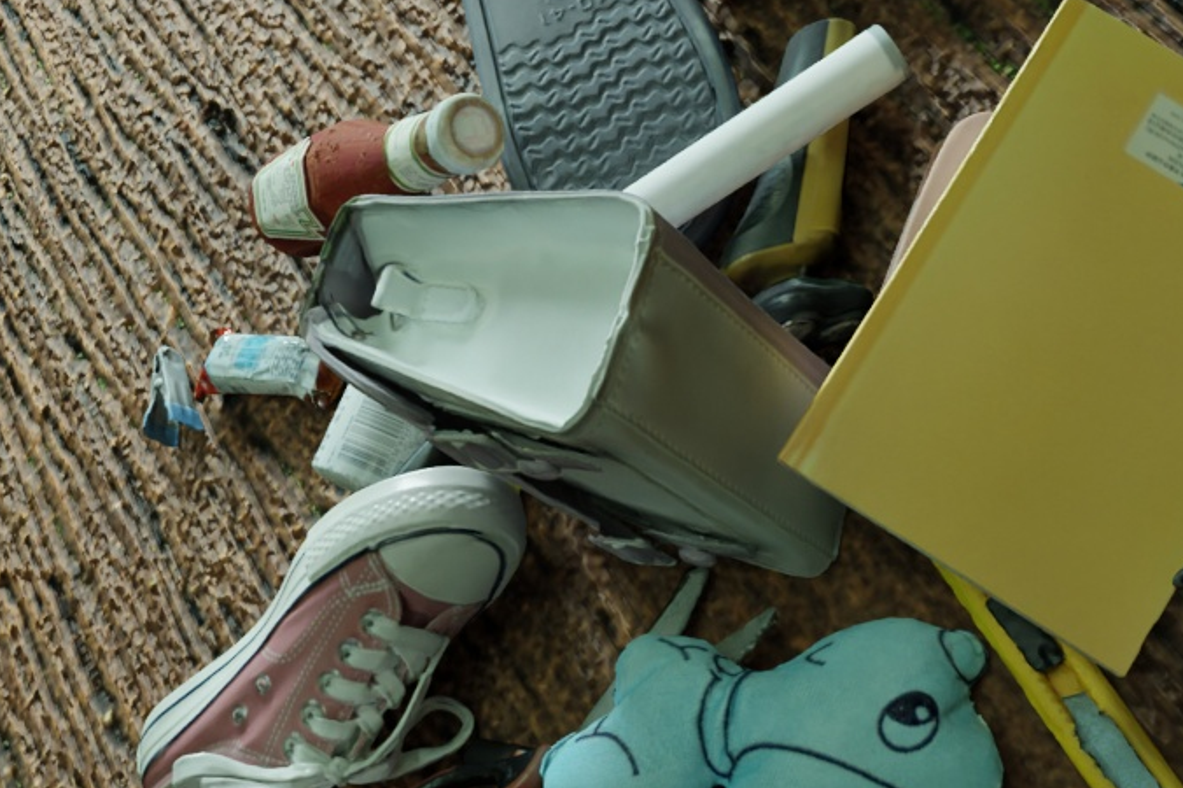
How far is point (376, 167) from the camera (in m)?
0.745
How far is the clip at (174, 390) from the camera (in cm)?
87.6
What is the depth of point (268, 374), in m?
0.828
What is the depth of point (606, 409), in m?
0.569
